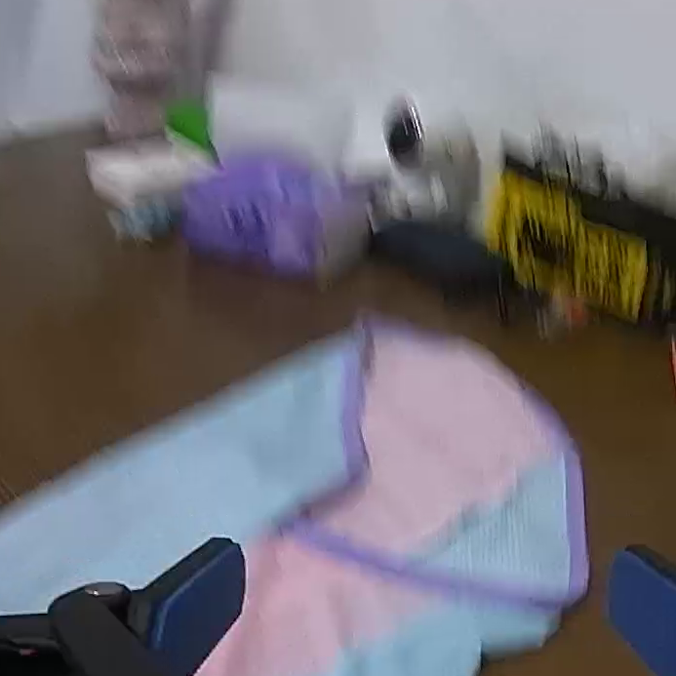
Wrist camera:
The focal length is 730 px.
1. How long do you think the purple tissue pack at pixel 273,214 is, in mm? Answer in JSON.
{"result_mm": 162}
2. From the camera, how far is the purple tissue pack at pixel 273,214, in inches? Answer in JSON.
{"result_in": 22.1}
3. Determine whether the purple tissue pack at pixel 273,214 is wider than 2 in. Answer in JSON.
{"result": true}
